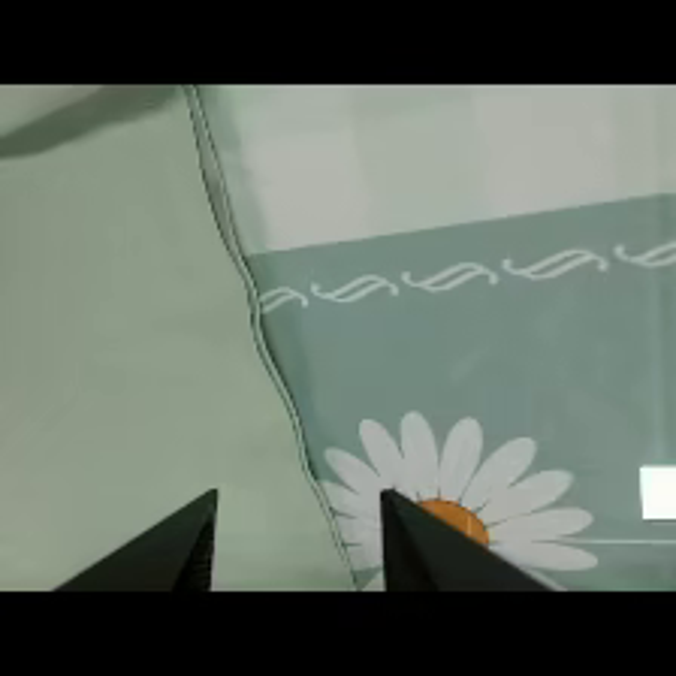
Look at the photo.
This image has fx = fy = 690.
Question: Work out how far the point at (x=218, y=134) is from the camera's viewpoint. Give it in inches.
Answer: Depth: 10.1 inches.

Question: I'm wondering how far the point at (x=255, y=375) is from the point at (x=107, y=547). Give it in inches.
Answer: They're about 6.1 inches apart.

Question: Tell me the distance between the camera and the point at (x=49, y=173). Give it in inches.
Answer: 11.1 inches.

